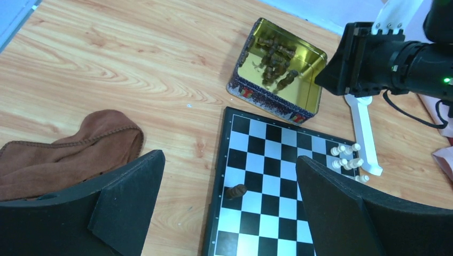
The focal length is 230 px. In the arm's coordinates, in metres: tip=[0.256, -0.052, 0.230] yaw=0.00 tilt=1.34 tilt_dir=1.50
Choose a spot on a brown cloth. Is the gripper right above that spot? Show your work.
Brown cloth: at (43, 167)
Going straight down, the gripper lands at: (184, 204)
Offset right in the picture ≈ -0.177 m
Offset up in the picture ≈ 0.025 m
Picture right, in the arm's axes = (cos(yaw), sin(yaw)) = (cos(0.00), sin(0.00)) = (1.000, 0.000)
Picture up, in the arm's axes = (-sin(yaw), cos(yaw)) = (0.000, 1.000)
Move = offset right * picture right + offset up * picture up = -0.177 * (1.000, 0.000) + 0.025 * (0.000, 1.000) = (-0.177, 0.025) m
Goal = tip + move = (0.256, -0.052) + (-0.177, 0.025) = (0.079, -0.027) m
Length of the move = sqrt((-0.177)^2 + 0.025^2) = 0.179 m
Lined up (within 0.02 m)? 0.179 >= 0.02, so no
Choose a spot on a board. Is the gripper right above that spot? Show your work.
Board: at (257, 224)
Going straight down, the gripper lands at: (184, 204)
Offset right in the picture ≈ 0.109 m
Offset up in the picture ≈ -0.024 m
Picture right, in the arm's axes = (cos(yaw), sin(yaw)) = (cos(0.00), sin(0.00)) = (1.000, 0.000)
Picture up, in the arm's axes = (-sin(yaw), cos(yaw)) = (0.000, 1.000)
Move = offset right * picture right + offset up * picture up = 0.109 * (1.000, 0.000) + (-0.024) * (0.000, 1.000) = (0.109, -0.024) m
Goal = tip + move = (0.256, -0.052) + (0.109, -0.024) = (0.365, -0.076) m
Length of the move = sqrt(0.109^2 + (-0.024)^2) = 0.112 m
Lined up (within 0.02 m)? 0.112 >= 0.02, so no
